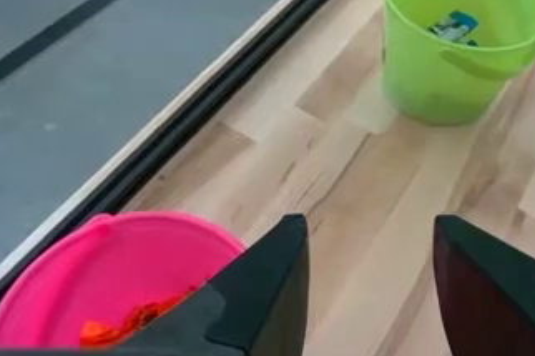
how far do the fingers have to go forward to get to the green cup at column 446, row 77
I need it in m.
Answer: 0.328 metres
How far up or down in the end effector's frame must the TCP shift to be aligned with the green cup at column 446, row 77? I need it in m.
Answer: Down: 0.043 metres
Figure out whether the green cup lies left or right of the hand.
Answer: Right
